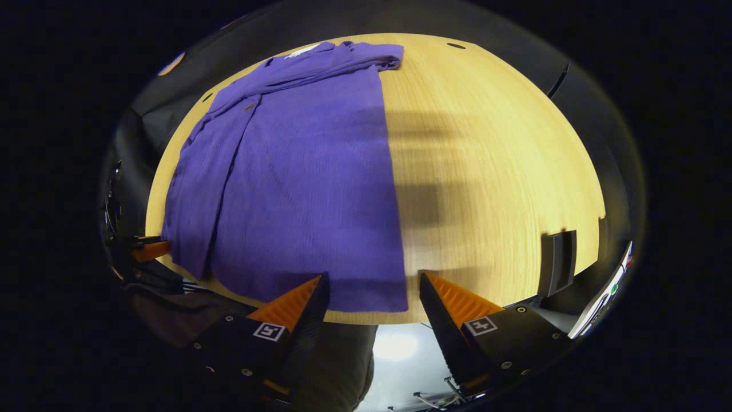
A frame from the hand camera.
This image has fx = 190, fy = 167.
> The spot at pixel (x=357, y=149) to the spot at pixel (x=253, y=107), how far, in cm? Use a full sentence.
The segment joining the spot at pixel (x=357, y=149) and the spot at pixel (x=253, y=107) has a length of 21 cm.
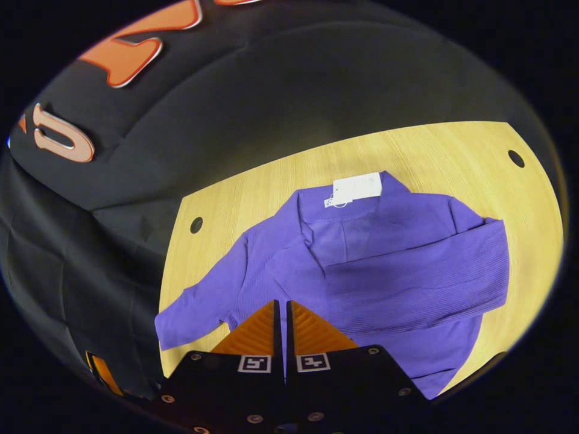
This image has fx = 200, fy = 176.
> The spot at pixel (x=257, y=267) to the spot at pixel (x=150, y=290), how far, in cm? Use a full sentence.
The segment joining the spot at pixel (x=257, y=267) and the spot at pixel (x=150, y=290) has a length of 87 cm.
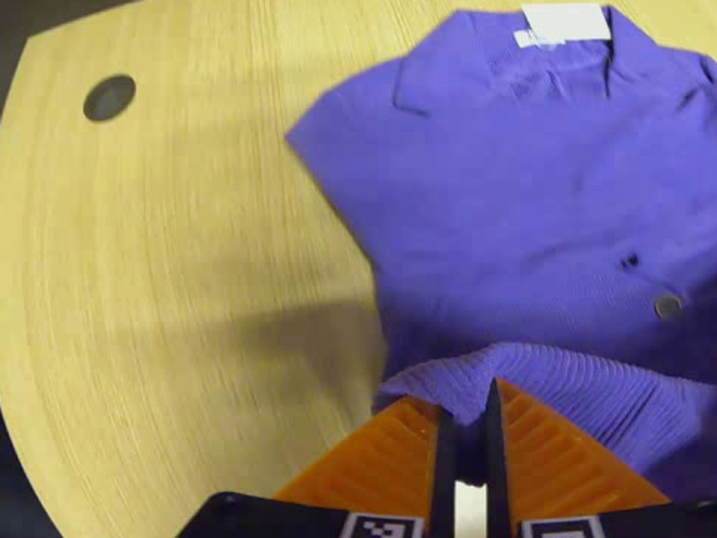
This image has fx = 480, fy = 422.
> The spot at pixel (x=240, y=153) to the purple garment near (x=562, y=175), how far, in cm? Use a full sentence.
The segment joining the spot at pixel (x=240, y=153) and the purple garment near (x=562, y=175) has a length of 27 cm.
